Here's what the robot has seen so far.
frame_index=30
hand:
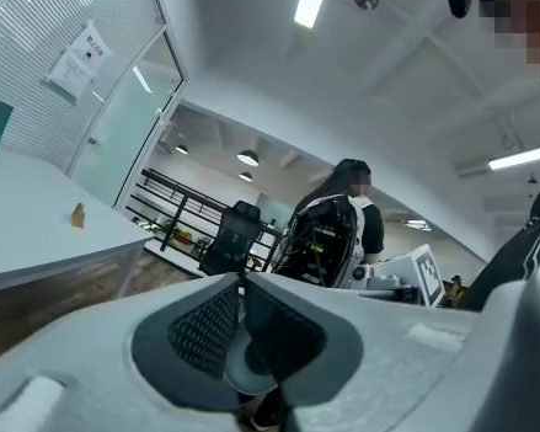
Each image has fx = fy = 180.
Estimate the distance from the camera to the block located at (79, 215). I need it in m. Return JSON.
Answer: {"result_m": 0.47}
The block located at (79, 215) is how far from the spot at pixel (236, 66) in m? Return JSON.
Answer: {"result_m": 2.94}
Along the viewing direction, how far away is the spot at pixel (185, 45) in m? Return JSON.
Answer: {"result_m": 1.47}
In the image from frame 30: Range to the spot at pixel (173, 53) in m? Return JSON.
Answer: {"result_m": 1.46}
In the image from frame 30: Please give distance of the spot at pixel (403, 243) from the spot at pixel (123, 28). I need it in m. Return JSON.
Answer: {"result_m": 7.49}
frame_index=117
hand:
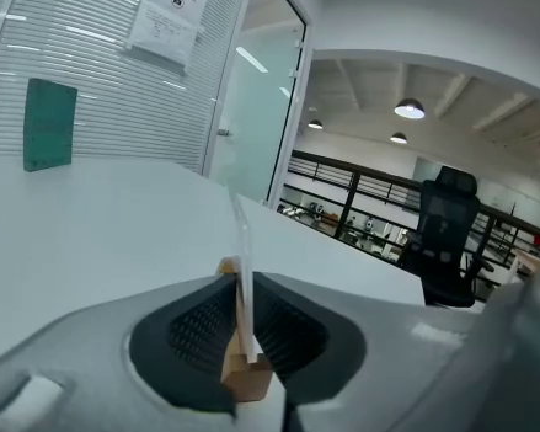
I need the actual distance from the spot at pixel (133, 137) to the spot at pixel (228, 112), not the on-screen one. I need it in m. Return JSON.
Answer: {"result_m": 1.51}
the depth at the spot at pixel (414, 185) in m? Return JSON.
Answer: {"result_m": 1.45}
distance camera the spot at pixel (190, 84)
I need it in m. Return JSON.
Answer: {"result_m": 0.76}
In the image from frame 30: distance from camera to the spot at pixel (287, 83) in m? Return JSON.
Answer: {"result_m": 2.41}
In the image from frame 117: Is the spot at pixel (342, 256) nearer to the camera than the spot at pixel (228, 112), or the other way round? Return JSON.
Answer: {"result": "spot at pixel (342, 256)"}
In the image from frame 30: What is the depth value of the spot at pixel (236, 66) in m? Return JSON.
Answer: {"result_m": 2.27}
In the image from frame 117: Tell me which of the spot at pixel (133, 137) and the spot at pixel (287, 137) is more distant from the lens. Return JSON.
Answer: {"result": "spot at pixel (287, 137)"}
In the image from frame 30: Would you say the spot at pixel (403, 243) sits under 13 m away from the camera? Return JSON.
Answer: {"result": true}
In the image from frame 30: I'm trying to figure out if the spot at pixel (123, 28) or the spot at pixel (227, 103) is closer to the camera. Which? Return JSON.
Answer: {"result": "spot at pixel (123, 28)"}
